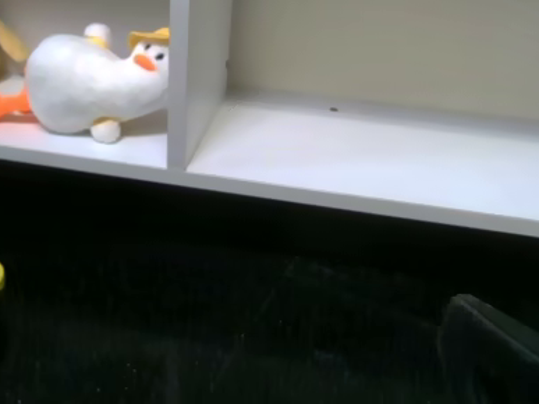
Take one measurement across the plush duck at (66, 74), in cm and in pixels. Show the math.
True size ≈ 7.5 cm
Edges: (63, 133), (69, 36)
Size in pixels = √((69 − 63)² + (133 − 36)²) = 97 px
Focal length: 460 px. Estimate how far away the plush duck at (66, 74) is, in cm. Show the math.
Depth = focal length × true size ÷ size in pixels = 460 × 7.5 ÷ 97 = 35.6 cm
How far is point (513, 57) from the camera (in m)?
0.43
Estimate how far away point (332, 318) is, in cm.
32.5
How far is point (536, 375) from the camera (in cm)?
6.9
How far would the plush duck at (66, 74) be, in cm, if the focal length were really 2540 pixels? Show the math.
Depth = focal length × true size ÷ size in pixels = 2540 × 7.5 ÷ 97 = 196.4 cm
